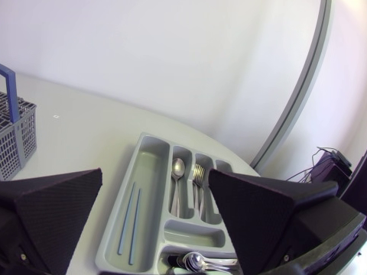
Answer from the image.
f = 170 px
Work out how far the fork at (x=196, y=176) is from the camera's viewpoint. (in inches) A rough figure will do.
Approximately 18 in.

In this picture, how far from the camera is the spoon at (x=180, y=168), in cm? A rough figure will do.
About 46 cm.

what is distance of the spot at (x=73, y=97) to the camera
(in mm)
Maybe 574 mm.

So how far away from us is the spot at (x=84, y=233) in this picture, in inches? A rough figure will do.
9 in or so.

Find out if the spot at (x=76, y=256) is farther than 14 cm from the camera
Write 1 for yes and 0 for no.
1

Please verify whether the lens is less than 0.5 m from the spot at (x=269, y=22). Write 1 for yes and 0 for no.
0

